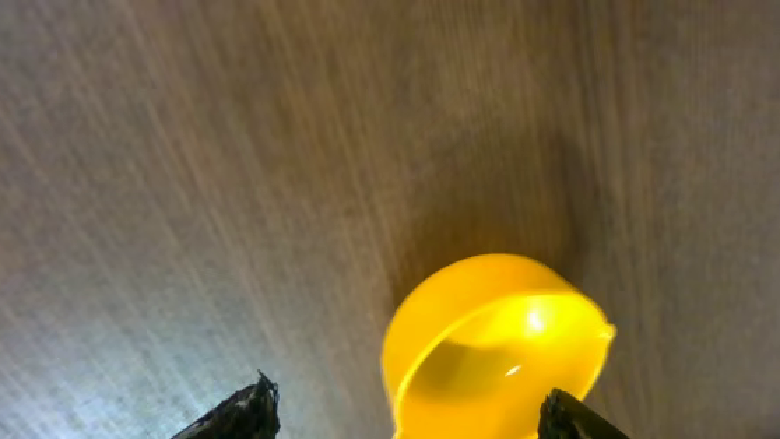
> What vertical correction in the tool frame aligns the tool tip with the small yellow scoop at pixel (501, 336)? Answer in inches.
It's 0.9 inches down.
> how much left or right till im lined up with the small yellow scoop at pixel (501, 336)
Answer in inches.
1.2 inches right, more or less.
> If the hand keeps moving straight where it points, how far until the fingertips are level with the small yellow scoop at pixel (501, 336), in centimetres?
That'd be 5.7 centimetres.
